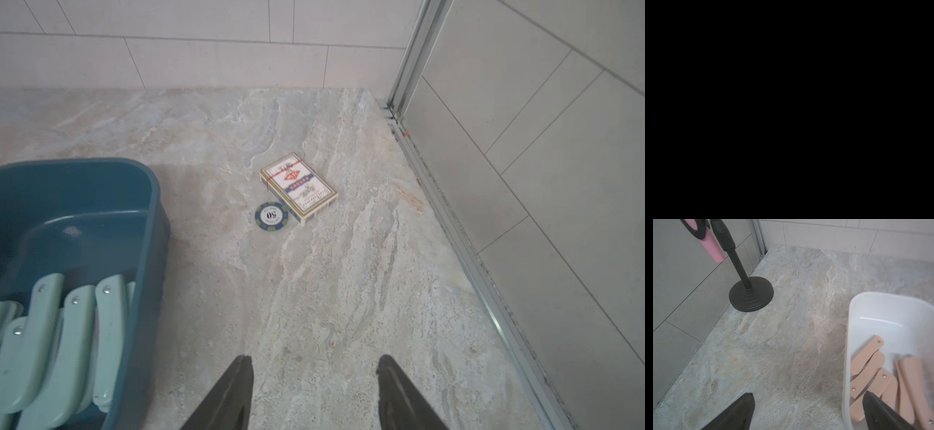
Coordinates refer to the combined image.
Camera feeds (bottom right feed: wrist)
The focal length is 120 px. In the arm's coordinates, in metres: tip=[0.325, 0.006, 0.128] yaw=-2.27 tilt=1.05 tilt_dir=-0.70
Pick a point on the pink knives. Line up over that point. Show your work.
Pink knives: at (866, 359)
Where the gripper would land: (809, 404)
Error right in the picture: about 0.109 m
Error up in the picture: about 0.068 m
Picture right, in the arm's axes = (cos(yaw), sin(yaw)) = (cos(-2.27), sin(-2.27)) = (-0.644, -0.765)
Picture up, in the arm's axes = (-sin(yaw), cos(yaw)) = (0.765, -0.644)
Move = error right * picture right + error up * picture up = 0.109 * (-0.644, -0.765) + 0.068 * (0.765, -0.644) = (-0.018, -0.127) m
New position = tip + move = (0.325, 0.006) + (-0.018, -0.127) = (0.307, -0.121) m
Length of the move = sqrt((-0.018)^2 + (-0.127)^2) = 0.128 m
Already lined up (within 0.02 m)? 0.128 >= 0.02, so no
